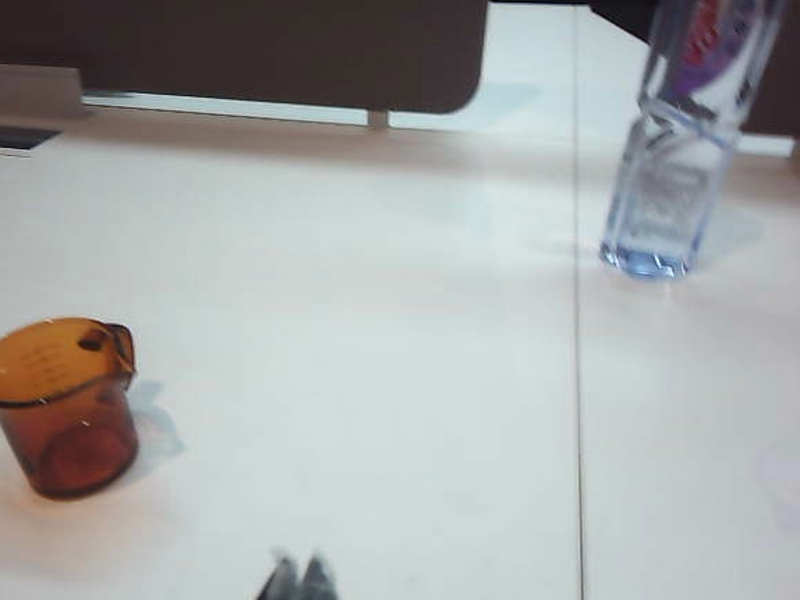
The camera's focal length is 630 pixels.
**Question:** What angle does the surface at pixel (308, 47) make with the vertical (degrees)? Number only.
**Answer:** 0

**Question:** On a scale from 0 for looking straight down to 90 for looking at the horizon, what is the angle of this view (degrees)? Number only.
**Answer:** 56

